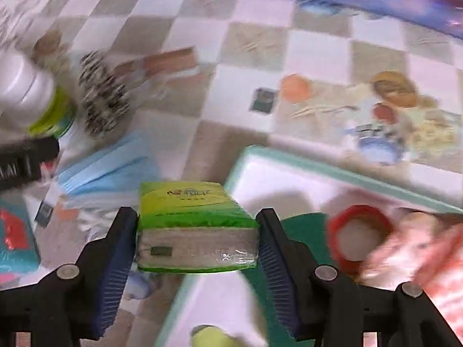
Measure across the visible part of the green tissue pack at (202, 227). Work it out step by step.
Real size: about 4.5 cm
Endpoints: (138, 227), (258, 227)
Size in pixels = 258 - 138 = 120 px
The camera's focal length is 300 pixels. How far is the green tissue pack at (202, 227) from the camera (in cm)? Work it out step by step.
Distance from the camera = focal length * real size / size in pixels = 300 * 4.5 / 120 = 11.2 cm
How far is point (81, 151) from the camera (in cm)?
29.4
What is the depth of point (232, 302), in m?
0.206
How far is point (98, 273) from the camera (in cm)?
7.8
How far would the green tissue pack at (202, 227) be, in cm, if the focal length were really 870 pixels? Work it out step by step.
Distance from the camera = focal length * real size / size in pixels = 870 * 4.5 / 120 = 32.6 cm
